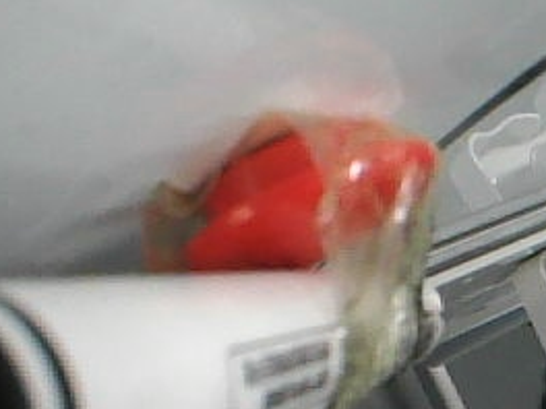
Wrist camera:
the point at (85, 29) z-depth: 0.076 metres
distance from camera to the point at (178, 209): 0.111 metres
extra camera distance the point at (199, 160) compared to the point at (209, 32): 0.024 metres
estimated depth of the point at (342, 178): 0.110 metres
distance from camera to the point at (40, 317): 0.063 metres
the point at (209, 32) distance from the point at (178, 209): 0.031 metres
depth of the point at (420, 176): 0.117 metres
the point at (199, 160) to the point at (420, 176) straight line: 0.026 metres
